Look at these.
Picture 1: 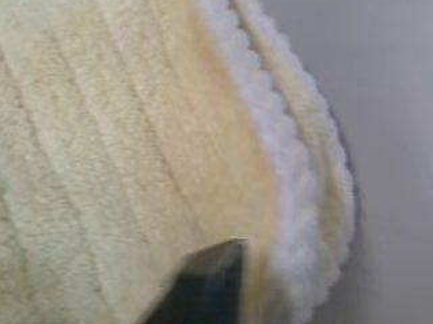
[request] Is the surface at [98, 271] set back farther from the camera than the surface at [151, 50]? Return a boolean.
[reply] False
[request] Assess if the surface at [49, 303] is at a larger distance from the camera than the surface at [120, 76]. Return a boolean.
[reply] False
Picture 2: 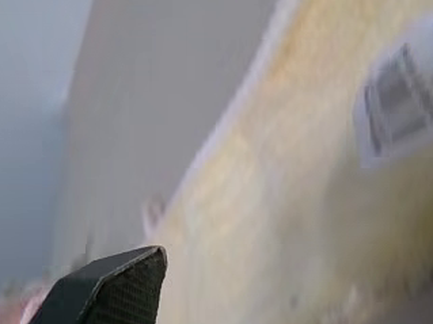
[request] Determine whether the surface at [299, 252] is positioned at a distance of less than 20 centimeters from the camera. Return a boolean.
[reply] True
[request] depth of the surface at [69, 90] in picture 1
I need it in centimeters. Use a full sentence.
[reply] The depth of the surface at [69, 90] in picture 1 is 13.8 centimeters.
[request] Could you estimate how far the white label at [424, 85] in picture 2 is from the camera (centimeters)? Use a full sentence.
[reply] The white label at [424, 85] in picture 2 has a depth from the camera of 10.4 centimeters.
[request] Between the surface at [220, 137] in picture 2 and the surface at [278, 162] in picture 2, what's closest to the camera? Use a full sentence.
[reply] The surface at [220, 137] in picture 2 and the surface at [278, 162] in picture 2 differ in depth, and the closer of them is the surface at [278, 162] in picture 2.
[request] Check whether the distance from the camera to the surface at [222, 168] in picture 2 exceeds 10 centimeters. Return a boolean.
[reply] True
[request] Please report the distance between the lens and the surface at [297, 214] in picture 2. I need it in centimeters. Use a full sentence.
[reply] The camera is separated from the surface at [297, 214] in picture 2 by 15.3 centimeters.
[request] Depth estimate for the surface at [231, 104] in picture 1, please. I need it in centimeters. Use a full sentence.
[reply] The camera sees the surface at [231, 104] in picture 1 at a depth of 13.1 centimeters.
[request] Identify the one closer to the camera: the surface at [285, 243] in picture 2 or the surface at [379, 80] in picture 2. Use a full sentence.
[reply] From the camera's viewpoint, the closer of the surface at [285, 243] in picture 2 and the surface at [379, 80] in picture 2 is the surface at [379, 80] in picture 2.
